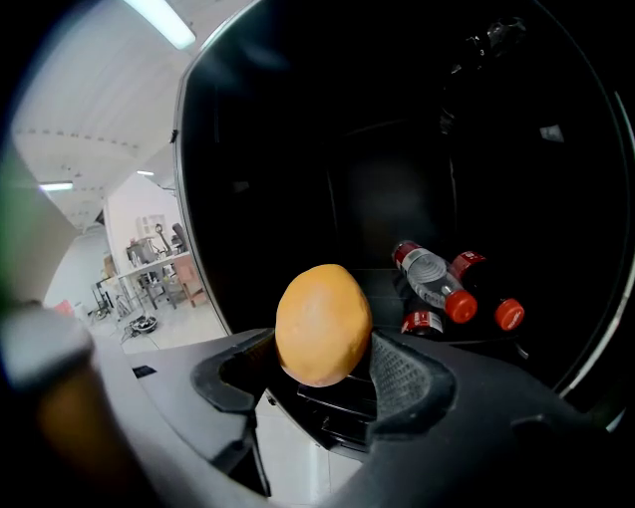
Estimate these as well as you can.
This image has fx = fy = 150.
Q1. In this picture, how far from the camera is point column 316, row 314 (centimeters)?
A1. From the viewpoint of this photo, point column 316, row 314 is 8 cm away.

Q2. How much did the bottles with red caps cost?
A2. The photo can't tell.

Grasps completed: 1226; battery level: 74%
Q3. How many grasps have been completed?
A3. 1226 grasps

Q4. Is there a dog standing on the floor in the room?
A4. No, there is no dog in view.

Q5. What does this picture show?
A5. A gripper holds a rounded orange-yellow object in front of a dark compartment with red-capped bottles inside, with a bright room visible on the left.

